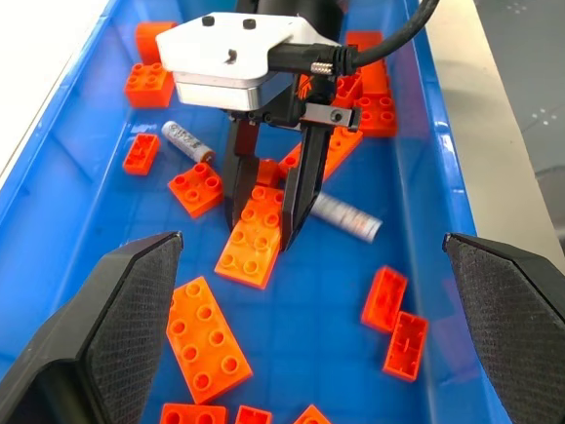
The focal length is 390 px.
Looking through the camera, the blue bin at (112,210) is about 248mm away.
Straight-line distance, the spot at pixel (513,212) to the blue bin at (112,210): 256mm.
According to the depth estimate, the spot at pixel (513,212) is 241mm from the camera.
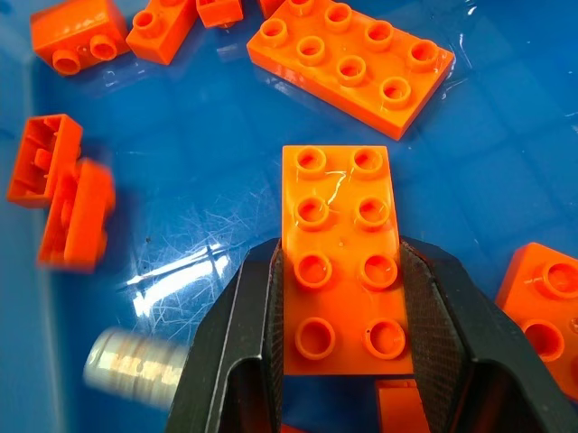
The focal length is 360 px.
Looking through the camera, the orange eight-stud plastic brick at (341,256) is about 92mm away.
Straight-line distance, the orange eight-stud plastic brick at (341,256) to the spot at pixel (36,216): 105mm.
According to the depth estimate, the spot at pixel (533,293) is 90mm from the camera.
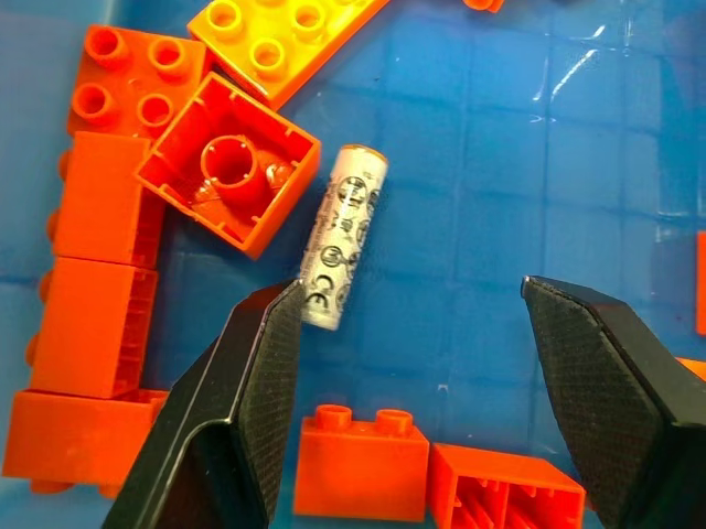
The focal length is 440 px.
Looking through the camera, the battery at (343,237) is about 113mm away.
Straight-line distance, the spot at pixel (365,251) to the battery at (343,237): 14mm.
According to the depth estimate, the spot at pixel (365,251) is 125mm from the camera.
